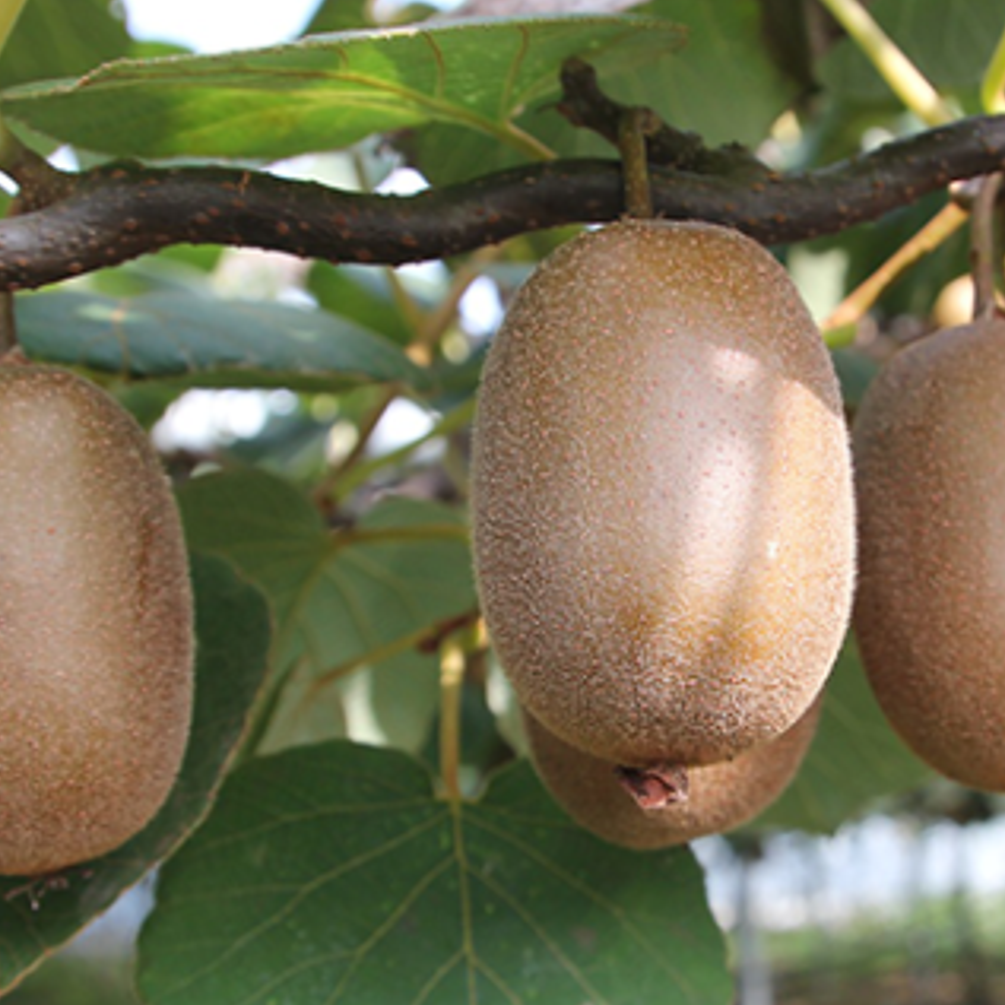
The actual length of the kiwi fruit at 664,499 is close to 0.068m.
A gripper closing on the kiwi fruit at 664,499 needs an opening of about 0.047m.
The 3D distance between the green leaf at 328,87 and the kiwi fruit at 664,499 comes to 0.085m.
